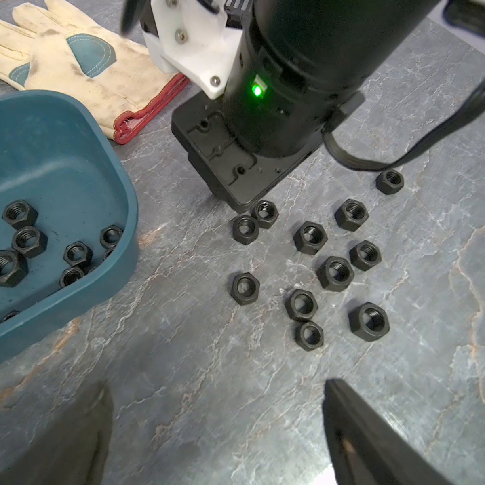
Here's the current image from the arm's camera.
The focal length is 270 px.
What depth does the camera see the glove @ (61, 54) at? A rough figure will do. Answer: 30 centimetres
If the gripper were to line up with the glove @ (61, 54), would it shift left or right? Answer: left
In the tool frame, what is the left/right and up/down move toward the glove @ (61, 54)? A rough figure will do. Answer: left: 17 centimetres, up: 12 centimetres
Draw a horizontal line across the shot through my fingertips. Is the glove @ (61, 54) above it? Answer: yes
